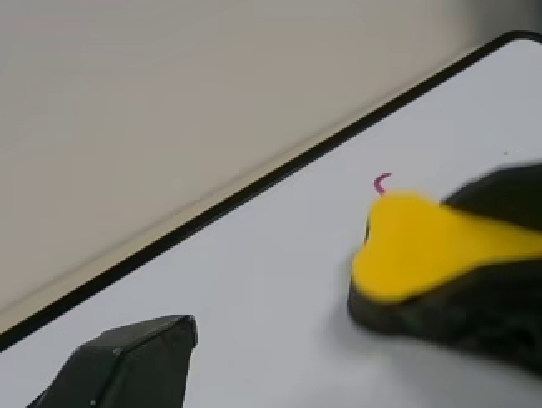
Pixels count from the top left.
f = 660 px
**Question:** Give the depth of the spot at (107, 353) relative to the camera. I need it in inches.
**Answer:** I'd say 3.1 inches.

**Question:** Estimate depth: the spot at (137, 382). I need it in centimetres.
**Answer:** The camera is 7.9 centimetres from the spot at (137, 382).

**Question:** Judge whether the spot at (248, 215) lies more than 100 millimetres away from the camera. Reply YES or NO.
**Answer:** YES

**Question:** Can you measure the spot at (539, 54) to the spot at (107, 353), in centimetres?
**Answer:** I get 25.1 centimetres.

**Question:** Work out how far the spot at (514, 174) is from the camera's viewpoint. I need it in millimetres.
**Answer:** It's 167 millimetres away.

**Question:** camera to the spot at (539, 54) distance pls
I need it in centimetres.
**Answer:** Its depth is about 27.5 centimetres.

